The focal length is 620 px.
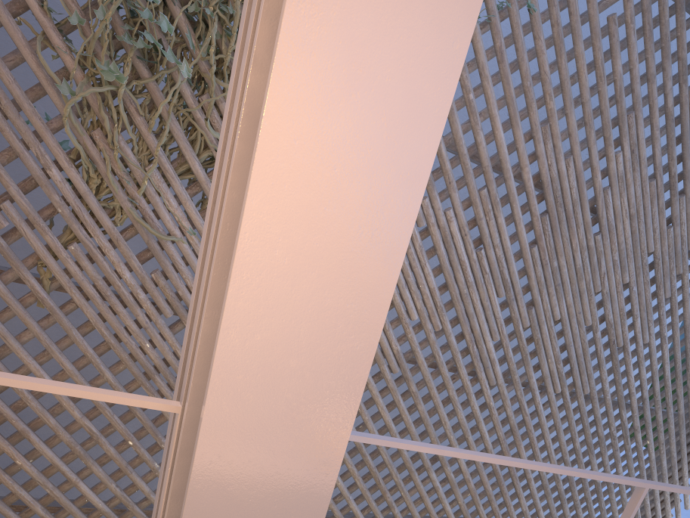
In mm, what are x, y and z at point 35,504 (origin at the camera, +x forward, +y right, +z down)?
(1987, -1059, 780)

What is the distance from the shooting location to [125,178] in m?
2.02

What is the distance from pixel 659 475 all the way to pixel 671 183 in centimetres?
183

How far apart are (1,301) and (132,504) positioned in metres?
1.54

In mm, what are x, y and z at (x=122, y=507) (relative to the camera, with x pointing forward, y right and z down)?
(2239, -864, 895)

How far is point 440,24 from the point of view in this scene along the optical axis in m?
0.59

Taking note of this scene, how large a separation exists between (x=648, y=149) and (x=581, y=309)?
187 cm

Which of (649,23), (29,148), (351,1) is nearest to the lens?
(351,1)

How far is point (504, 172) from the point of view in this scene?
2.62 meters

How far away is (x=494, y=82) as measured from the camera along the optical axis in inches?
102

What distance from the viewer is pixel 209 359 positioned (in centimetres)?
63

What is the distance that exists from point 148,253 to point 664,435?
305 centimetres

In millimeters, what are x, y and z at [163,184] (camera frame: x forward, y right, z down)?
(2069, -534, -196)

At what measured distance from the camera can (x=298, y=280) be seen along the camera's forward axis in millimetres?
573

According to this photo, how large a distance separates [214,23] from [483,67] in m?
0.94

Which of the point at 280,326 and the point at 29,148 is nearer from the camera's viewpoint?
the point at 280,326

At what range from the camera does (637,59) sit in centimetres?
279

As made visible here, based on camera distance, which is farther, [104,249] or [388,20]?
[104,249]

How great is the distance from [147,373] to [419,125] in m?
1.74

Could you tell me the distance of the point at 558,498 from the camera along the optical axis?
3264 millimetres

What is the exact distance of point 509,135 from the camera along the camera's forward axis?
13.3 feet

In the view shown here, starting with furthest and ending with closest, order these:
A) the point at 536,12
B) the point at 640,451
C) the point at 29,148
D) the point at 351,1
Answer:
1. the point at 640,451
2. the point at 536,12
3. the point at 29,148
4. the point at 351,1

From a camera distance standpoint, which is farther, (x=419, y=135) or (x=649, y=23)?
(x=649, y=23)
